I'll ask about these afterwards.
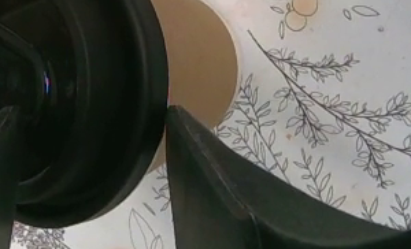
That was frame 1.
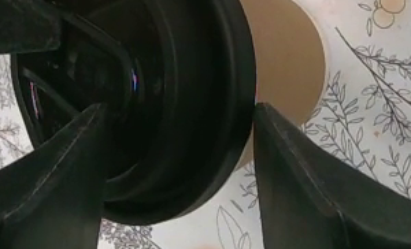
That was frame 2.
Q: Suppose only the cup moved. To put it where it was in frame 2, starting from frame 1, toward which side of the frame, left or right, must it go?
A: right
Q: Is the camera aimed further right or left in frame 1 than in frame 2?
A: right
